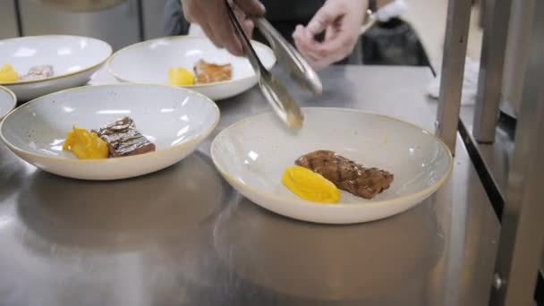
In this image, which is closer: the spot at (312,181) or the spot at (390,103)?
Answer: spot at (312,181)
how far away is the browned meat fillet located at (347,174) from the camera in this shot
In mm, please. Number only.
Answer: 962
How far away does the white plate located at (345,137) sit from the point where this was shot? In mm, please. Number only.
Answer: 1066
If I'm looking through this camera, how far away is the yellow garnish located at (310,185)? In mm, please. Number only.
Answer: 944
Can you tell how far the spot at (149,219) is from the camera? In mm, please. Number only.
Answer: 930
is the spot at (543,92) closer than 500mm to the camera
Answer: no
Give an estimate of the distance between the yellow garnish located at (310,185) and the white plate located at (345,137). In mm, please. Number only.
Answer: 140
